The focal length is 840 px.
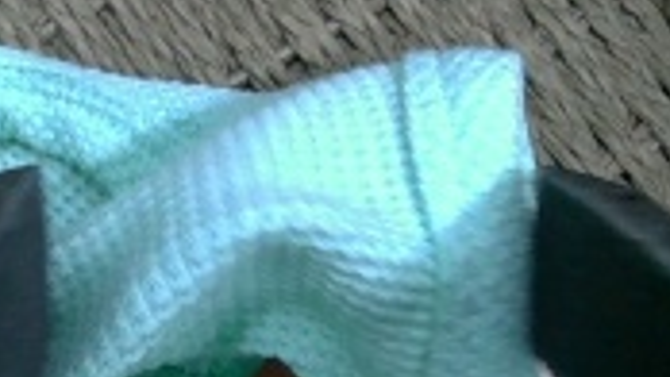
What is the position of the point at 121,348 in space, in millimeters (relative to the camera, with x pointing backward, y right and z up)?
(-97, -25, -19)

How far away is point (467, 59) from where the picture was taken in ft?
0.359

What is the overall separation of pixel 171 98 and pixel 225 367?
0.133 feet

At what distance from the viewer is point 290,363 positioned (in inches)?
4.33

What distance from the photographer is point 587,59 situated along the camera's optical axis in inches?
6.21

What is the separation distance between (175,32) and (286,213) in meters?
0.063

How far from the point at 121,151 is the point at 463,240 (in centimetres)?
5.1

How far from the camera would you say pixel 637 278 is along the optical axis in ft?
0.274

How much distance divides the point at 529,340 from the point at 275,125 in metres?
0.039

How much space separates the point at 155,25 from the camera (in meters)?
0.145

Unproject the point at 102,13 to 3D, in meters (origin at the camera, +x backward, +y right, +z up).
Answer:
(-0.144, -0.042, 0.031)

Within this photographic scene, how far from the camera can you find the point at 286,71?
148 millimetres

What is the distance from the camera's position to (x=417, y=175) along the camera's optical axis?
100 mm

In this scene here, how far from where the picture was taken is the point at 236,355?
111 millimetres

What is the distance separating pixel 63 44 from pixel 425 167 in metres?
0.075

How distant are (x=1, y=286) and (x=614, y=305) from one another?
2.37 inches

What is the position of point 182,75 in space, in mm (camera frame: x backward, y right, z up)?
(-144, -27, 20)

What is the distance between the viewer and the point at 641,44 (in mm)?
160
